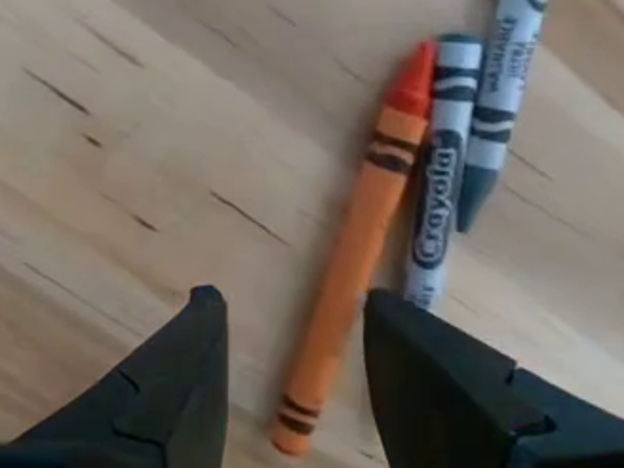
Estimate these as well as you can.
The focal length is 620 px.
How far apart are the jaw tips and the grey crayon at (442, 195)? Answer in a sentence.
Measured at the fingertips, my distance to the grey crayon at (442, 195) is 4.0 cm.

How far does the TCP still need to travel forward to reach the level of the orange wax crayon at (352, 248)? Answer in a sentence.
To be level with the orange wax crayon at (352, 248), the gripper must still advance 2.2 cm.

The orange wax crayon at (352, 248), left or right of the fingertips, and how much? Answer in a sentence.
To line the gripper up with the orange wax crayon at (352, 248), it needs to move 1.1 cm right.

